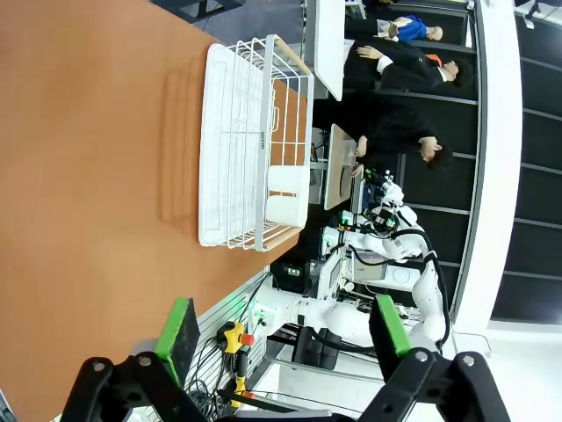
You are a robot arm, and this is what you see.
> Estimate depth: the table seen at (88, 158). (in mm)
~358 mm
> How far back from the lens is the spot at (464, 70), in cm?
~180.1 cm
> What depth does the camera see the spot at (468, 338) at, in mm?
~4184 mm
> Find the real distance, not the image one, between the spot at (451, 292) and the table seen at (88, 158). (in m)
~5.449 m
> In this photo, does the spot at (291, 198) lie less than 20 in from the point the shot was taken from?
No
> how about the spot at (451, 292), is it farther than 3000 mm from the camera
Yes
